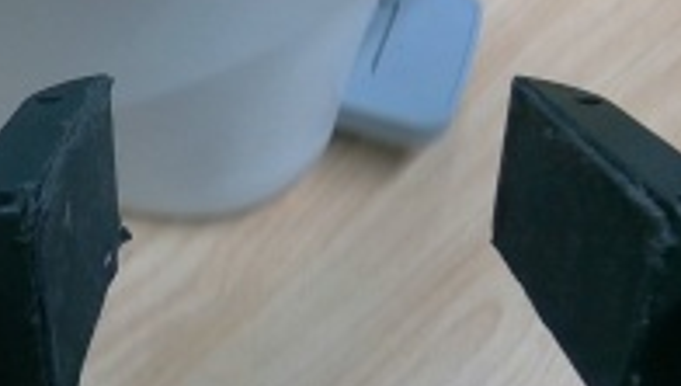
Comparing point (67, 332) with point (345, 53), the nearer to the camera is point (67, 332).
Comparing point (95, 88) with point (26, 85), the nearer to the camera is point (95, 88).
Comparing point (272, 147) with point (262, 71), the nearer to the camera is point (262, 71).
